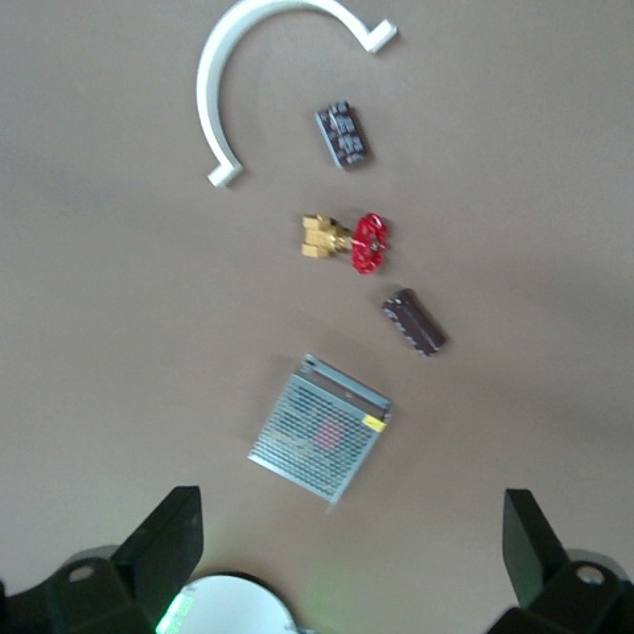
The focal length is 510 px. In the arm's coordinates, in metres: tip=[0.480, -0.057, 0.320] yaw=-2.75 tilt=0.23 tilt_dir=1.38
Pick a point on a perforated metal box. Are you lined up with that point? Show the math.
Perforated metal box: pixel (325, 423)
Where the gripper would land: (417, 292)
Offset right in the image ≈ -0.087 m
Offset up in the image ≈ -0.122 m
Image right, in the arm's axes = (cos(yaw), sin(yaw)) = (cos(-2.75), sin(-2.75)) = (-0.924, -0.382)
Image up, in the arm's axes = (-sin(yaw), cos(yaw)) = (0.382, -0.924)
Move = offset right * image right + offset up * image up = -0.087 * (-0.924, -0.382) + (-0.122) * (0.382, -0.924) = (0.034, 0.146) m
Target = tip + move = (0.480, -0.057) + (0.034, 0.146) = (0.514, 0.089) m
Distance to move = sqrt(0.034^2 + 0.146^2) = 0.150 m
Lined up (within 0.02 m)? 0.150 >= 0.02, so no
